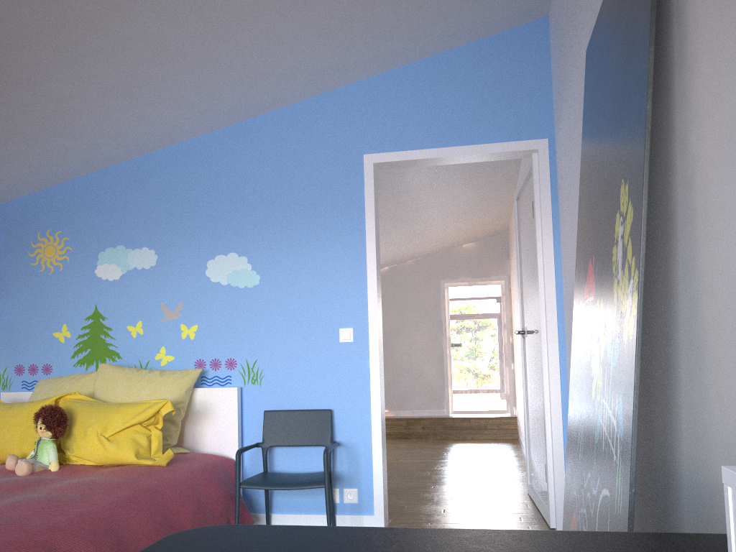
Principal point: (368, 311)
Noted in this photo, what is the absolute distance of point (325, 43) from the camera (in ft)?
10.6

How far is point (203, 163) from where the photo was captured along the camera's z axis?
3.87 m

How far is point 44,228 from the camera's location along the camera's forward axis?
404cm

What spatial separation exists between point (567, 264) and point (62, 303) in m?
3.02

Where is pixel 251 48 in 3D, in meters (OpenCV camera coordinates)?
(-0.57, -1.28, 3.11)

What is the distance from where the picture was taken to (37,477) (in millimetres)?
2807

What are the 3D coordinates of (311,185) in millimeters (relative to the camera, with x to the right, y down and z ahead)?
(-331, -740, 3737)

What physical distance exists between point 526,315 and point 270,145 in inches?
76.4

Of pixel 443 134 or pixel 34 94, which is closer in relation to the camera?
pixel 34 94

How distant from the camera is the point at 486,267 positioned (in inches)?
393

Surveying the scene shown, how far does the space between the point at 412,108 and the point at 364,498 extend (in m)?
2.23

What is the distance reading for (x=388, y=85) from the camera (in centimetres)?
369

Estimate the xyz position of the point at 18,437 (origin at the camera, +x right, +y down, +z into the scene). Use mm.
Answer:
(-1760, 636, 3203)

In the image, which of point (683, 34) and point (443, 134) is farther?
point (443, 134)

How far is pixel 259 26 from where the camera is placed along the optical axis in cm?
294

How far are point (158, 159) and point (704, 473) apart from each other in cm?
353

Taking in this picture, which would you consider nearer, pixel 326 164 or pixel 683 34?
pixel 683 34

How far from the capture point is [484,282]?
9997 mm

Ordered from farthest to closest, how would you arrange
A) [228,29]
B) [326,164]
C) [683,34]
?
[326,164] → [228,29] → [683,34]

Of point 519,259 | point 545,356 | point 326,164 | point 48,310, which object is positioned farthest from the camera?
point 519,259

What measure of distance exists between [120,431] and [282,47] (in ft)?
6.76

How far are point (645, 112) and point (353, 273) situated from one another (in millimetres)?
2478

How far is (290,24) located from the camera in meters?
3.00
